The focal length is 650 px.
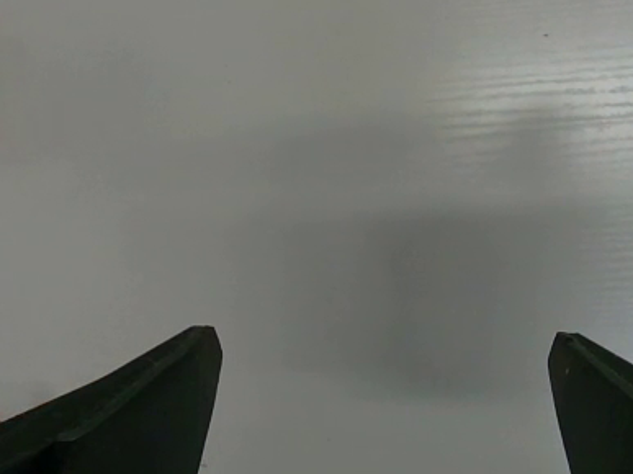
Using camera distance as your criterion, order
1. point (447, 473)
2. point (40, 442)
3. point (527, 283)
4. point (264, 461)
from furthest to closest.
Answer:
point (264, 461)
point (447, 473)
point (527, 283)
point (40, 442)

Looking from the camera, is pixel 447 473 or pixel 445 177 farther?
pixel 447 473

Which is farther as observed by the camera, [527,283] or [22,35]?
[22,35]

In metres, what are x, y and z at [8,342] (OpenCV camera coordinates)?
(-0.177, 0.062, 0.393)

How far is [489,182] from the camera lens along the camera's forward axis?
0.291 m

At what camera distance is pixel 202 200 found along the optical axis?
33.9 cm

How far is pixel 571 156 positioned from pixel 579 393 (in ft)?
0.598

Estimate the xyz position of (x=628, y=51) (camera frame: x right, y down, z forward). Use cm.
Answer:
(13.4, -8.0, 26.3)

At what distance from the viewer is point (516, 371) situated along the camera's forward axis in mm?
300

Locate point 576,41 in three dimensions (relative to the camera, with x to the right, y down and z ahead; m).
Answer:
(0.113, -0.085, 0.269)

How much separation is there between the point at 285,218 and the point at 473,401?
130 mm

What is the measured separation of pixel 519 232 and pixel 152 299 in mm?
196

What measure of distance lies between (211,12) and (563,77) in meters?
0.170

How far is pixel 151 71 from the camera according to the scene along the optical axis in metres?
0.336

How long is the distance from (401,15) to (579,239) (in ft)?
0.427

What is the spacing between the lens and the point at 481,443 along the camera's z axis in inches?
12.25

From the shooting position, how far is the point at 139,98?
0.341 meters

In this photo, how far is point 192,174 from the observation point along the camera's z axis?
338 mm

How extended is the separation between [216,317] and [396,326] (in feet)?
0.318

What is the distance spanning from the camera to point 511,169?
28.7 cm

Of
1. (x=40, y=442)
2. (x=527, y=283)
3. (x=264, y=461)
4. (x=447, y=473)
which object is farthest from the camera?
(x=264, y=461)

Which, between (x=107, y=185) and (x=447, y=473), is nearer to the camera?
(x=447, y=473)

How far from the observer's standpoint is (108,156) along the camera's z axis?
0.352 m
